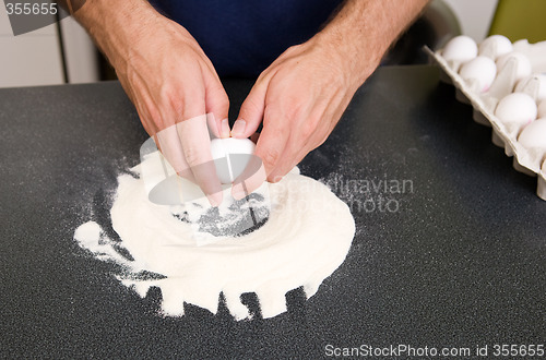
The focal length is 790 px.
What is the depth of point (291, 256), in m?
0.743
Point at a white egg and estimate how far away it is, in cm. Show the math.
Position in the image: (230, 157)
Edges: (220, 181), (240, 139)
Size in the image = sqrt((240 - 220)**2 + (181 - 139)**2) = 47 px
True size ~ 4.5 cm
Distance = focal length * true size / size in the image = 790 * 4.5 / 47 = 75.6 cm
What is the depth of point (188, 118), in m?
0.729
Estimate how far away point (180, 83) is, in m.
0.737
